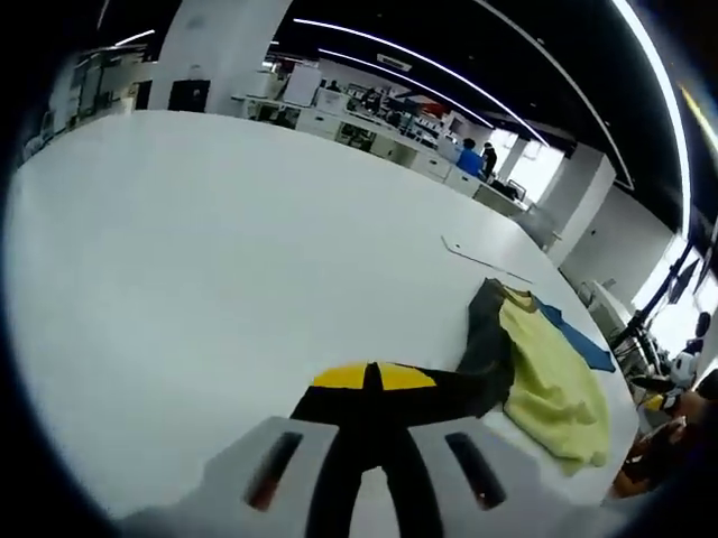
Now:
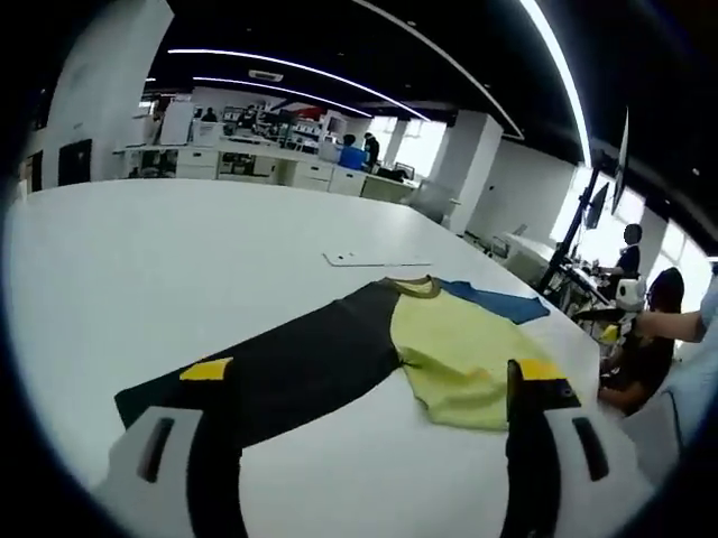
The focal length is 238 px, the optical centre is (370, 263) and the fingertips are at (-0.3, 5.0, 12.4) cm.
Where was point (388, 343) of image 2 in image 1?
[492, 333]
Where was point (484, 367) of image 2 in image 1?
[560, 387]
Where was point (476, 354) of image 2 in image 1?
[556, 374]
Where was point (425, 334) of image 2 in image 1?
[520, 339]
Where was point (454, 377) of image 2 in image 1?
[536, 384]
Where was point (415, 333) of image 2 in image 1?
[513, 335]
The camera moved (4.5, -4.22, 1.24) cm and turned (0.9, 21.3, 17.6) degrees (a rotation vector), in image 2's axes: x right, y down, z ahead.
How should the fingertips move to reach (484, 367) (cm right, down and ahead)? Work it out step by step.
In image 1: (560, 387)
Lens distortion: large, but it mostly cancels out here
Without the rotation = (560, 387) rotated by (-0.9, -21.3, -17.6) degrees = (467, 327)
Shift in y = 327 − 367 = -40 px
Pixels from centre = 327 − 263 = 64 px
Depth = (focal length × move down − pixels from centre × move ahead) ÷ shift = (238 × (-4.22) − 64 × 1.24) ÷ (-40) = (-1004.36 − 79.36) ÷ (-40) = -1083.72 ÷ (-40) = 27.1 cm
Right of the camera ≈ 15.4 cm
Down from the camera ≈ 14.1 cm
From the fingertips = (right, down, depth) − fingertips = (15.4, 14.1, 27.1) − (-0.3, 5.0, 12.4) = (15.7, 9.1, 14.7) cm
If I closed now, would that point be between the fingertips? no
